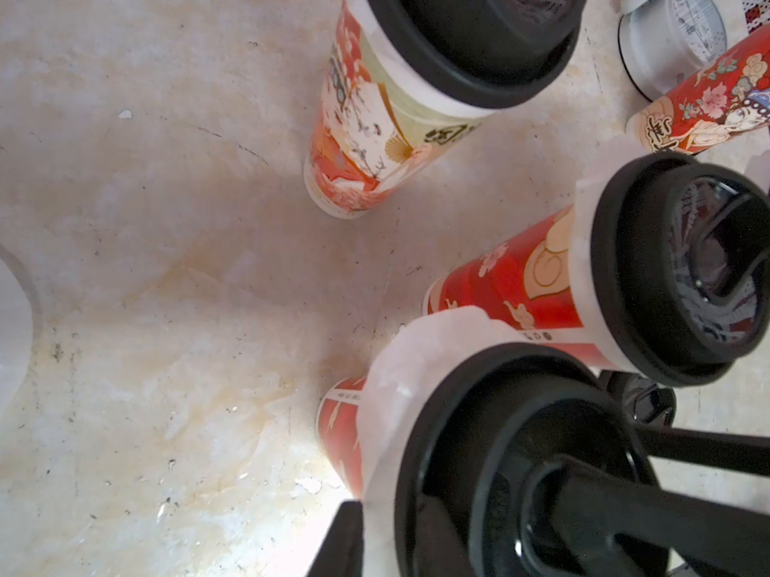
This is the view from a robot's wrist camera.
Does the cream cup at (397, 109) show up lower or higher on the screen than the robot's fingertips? higher
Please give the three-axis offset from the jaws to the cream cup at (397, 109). right: 0.4 cm, up: 8.1 cm, forward: 10.5 cm
